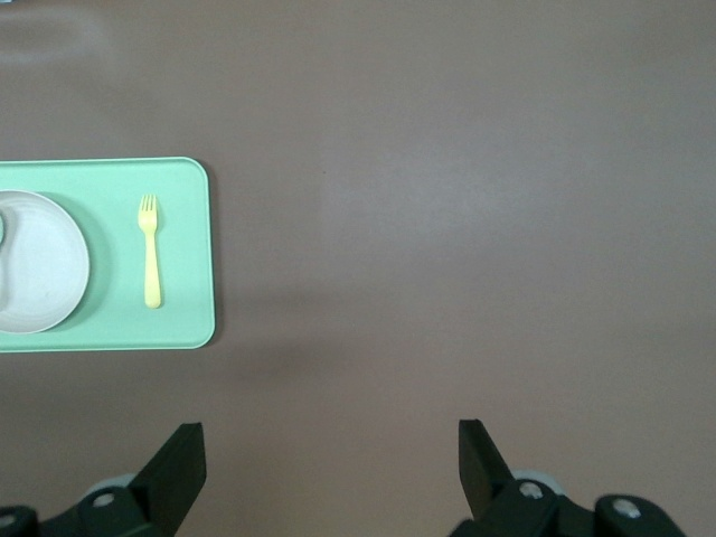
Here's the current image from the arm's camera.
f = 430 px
<question>Give a pixel on a fork, and its distance along the optical axis in cm.</question>
<answer>x=150, y=253, 60.2 cm</answer>
